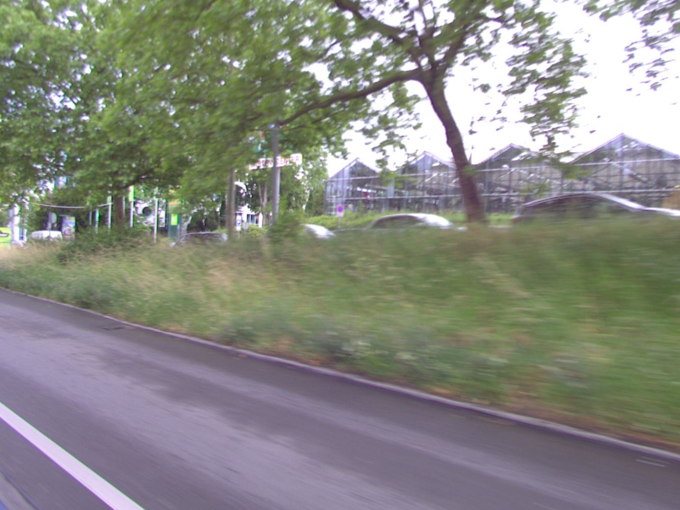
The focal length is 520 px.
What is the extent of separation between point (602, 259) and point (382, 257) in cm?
441

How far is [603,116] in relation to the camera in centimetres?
1021

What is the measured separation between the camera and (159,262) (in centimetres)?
1513

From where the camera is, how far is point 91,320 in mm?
12275

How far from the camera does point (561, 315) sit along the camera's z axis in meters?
6.11

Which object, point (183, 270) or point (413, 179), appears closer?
point (183, 270)

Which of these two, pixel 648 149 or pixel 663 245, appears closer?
pixel 663 245

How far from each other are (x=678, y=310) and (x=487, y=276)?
9.22ft

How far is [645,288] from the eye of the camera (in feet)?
20.7

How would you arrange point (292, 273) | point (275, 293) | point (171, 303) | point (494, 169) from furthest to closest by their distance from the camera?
1. point (494, 169)
2. point (292, 273)
3. point (171, 303)
4. point (275, 293)

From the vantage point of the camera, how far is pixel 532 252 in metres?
8.50

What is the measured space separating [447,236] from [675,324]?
15.8 ft

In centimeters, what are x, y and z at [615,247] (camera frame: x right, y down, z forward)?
(414, -10, 743)

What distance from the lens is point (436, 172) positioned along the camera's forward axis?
35419 mm

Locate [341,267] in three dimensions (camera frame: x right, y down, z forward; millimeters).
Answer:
(41, 243, 10740)

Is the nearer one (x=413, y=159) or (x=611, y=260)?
(x=611, y=260)

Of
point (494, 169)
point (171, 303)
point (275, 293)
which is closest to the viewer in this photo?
point (275, 293)

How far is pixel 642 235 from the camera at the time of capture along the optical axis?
720 centimetres

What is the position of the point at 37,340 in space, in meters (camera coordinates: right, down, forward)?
(-5.14, 1.41, 9.37)

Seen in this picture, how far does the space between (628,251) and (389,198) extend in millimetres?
28613

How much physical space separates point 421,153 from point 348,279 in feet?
23.8

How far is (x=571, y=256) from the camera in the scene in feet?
24.7

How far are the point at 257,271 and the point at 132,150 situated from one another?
963 centimetres
